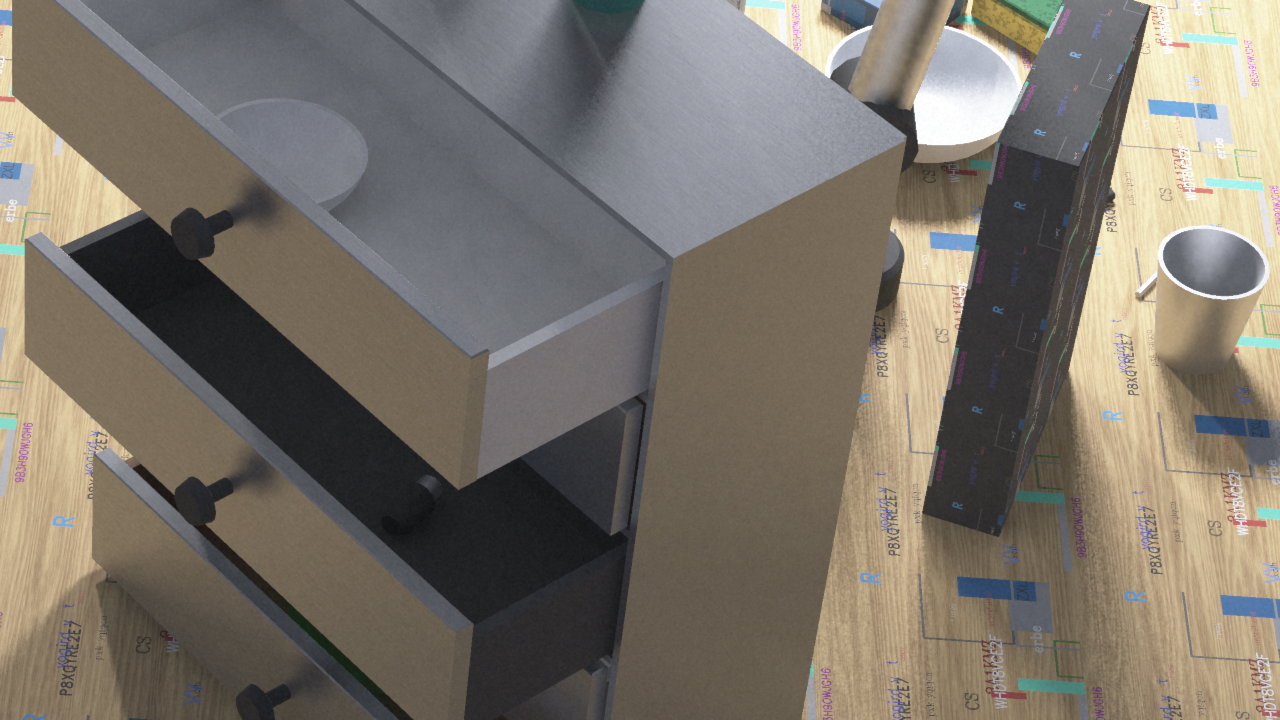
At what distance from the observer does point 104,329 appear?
233.4 centimetres

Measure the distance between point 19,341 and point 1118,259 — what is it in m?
0.766

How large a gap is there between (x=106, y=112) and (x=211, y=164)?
95 millimetres

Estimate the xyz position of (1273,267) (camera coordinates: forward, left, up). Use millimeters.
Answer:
(2918, -445, 65)

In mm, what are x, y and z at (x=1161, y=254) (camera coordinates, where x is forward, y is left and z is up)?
(2793, -351, 71)

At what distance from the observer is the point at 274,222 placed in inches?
83.63

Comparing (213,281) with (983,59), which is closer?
(213,281)

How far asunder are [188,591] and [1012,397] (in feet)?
1.739

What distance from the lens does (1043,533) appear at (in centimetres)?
269.4

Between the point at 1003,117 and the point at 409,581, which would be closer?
the point at 409,581

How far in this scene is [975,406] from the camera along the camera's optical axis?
2623 millimetres

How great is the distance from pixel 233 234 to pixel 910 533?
2.203 ft

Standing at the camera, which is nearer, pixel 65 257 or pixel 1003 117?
pixel 65 257

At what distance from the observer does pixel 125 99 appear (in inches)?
86.31

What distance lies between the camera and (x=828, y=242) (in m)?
2.184

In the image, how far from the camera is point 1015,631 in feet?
8.610

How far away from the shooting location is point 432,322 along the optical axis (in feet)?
6.718
